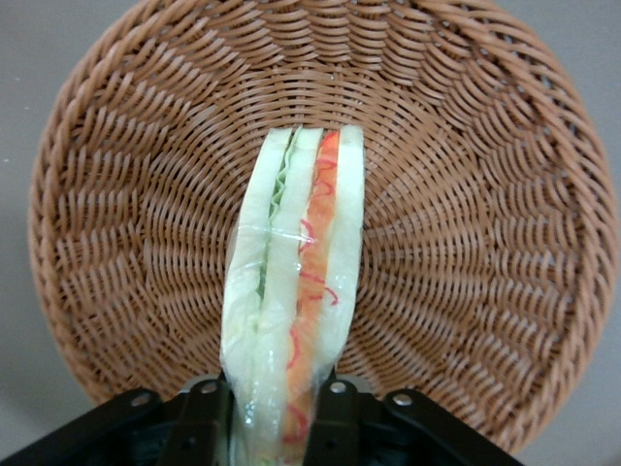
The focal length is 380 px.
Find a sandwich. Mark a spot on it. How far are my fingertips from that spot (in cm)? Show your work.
Where the fingertips would meet: at (285, 358), depth: about 16.3 cm
Sandwich: at (296, 282), depth: about 14.4 cm
Forward = object depth - fingertip depth = 14.4 - 16.3 = -1.9 cm
Right of the fingertips: about 0.6 cm
Down from the fingertips: about -3.6 cm
Straight-line distance = sqrt(forward^2 + right^2 + down^2) = sqrt((-1.9)^2 + 0.6^2 + (-3.6)^2) = 4.1 cm
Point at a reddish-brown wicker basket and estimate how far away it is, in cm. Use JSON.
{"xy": [466, 194], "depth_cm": 21.3}
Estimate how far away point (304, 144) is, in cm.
18.5
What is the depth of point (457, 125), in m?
0.204
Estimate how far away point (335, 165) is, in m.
0.173
